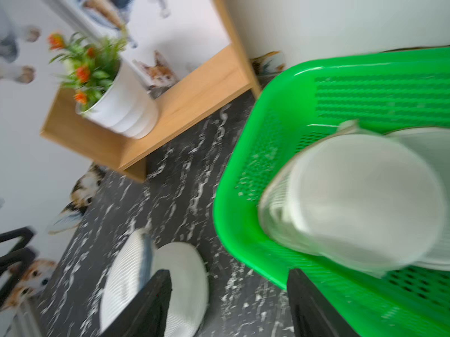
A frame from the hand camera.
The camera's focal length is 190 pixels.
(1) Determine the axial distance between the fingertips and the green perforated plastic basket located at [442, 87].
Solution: approximately 16.6 cm
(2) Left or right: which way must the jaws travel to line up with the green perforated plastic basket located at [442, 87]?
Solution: right
